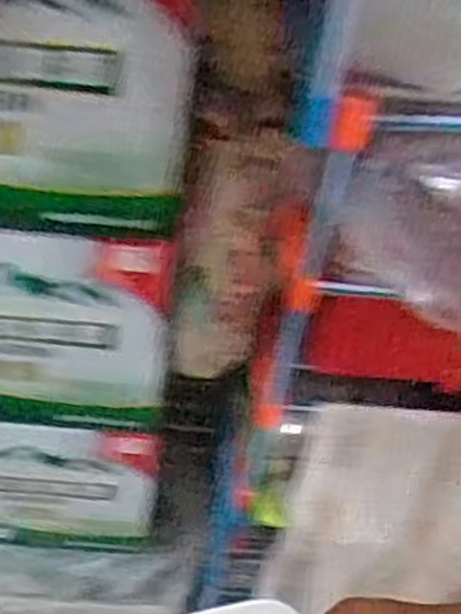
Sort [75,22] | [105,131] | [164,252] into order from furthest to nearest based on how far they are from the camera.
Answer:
1. [164,252]
2. [105,131]
3. [75,22]

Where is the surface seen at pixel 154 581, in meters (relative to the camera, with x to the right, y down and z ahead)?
(-0.105, 0.381, 1.159)

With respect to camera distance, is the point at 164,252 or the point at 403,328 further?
the point at 403,328

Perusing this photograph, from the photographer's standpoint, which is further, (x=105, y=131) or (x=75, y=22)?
(x=105, y=131)

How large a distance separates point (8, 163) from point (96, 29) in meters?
0.140

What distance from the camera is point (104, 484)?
1048 mm

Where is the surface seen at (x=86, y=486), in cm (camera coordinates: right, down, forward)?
(-17.9, 22.2, 104.5)

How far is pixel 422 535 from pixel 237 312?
386 millimetres

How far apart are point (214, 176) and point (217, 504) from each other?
524 mm

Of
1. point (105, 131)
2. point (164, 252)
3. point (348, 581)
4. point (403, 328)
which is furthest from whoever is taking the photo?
point (348, 581)

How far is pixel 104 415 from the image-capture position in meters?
0.944

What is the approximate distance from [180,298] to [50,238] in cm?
13.8

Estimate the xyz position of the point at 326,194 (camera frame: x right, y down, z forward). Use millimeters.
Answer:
(71, -83, 676)

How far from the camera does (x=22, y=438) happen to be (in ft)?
3.187

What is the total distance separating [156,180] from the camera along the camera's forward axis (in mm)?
726

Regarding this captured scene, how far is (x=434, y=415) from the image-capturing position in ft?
3.090

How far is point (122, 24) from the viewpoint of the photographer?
62.0 cm

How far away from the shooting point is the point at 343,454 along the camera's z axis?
95.0 cm

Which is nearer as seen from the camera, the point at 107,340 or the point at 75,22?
the point at 75,22

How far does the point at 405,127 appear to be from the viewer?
646 mm

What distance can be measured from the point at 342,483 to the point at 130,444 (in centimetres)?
24.6

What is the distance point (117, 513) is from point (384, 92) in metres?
0.675

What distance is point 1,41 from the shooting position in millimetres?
618
